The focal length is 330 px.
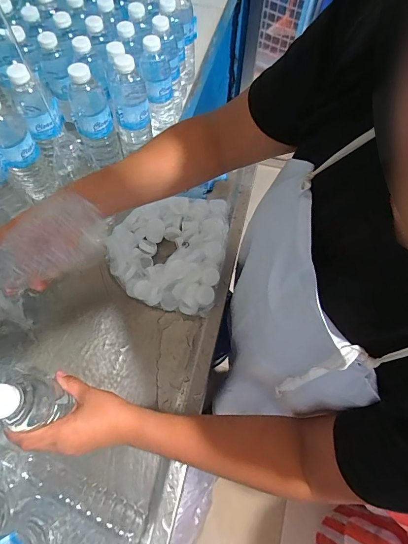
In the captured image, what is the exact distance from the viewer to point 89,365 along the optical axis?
1.709ft

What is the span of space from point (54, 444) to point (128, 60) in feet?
1.752

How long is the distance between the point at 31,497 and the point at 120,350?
0.220 m

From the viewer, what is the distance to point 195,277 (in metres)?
0.543

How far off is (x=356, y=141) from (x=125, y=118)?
43.0cm

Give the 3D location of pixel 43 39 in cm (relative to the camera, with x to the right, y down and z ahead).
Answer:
(-28.2, -40.8, 58.2)

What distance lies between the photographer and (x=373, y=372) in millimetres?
241

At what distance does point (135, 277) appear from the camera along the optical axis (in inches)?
22.16

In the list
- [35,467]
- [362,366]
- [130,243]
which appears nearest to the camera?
[362,366]

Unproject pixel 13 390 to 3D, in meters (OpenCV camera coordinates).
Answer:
(-0.183, 0.113, 0.318)

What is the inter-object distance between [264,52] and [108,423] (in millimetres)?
2409

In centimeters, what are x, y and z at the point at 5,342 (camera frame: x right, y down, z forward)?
(-31.3, 11.1, 52.4)

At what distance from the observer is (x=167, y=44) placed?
0.668 metres

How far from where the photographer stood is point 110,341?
53.5 centimetres

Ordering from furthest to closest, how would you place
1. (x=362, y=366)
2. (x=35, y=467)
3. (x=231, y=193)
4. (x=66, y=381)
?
(x=231, y=193) → (x=35, y=467) → (x=66, y=381) → (x=362, y=366)

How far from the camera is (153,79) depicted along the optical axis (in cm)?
62.3

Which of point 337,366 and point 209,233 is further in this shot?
point 209,233

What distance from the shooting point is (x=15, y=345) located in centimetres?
52.4

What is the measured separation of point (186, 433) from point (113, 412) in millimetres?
90

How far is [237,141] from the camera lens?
42.1cm

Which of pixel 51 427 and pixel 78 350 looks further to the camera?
pixel 78 350

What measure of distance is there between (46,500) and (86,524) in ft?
0.200

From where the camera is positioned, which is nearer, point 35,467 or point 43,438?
point 43,438
